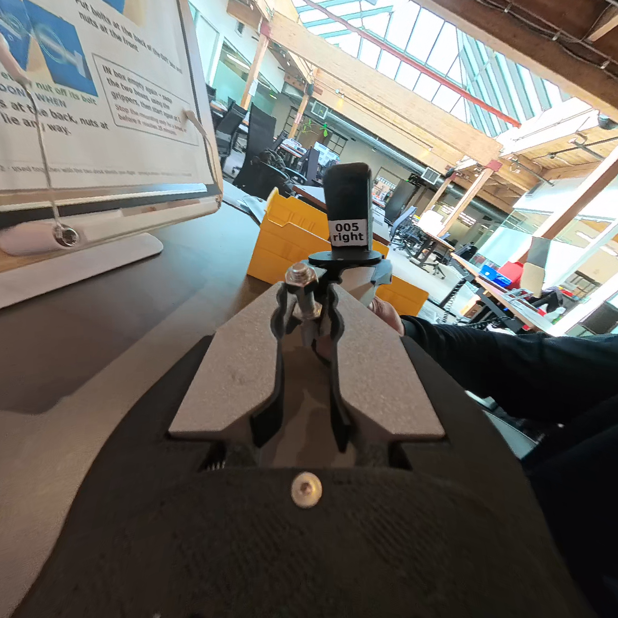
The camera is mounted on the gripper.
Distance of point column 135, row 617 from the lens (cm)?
3.7 centimetres.
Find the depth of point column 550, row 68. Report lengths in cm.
292.9 centimetres.
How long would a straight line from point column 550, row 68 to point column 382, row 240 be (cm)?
349.8 centimetres.
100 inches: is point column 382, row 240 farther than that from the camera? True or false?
False.
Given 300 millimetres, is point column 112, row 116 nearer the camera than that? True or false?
True.
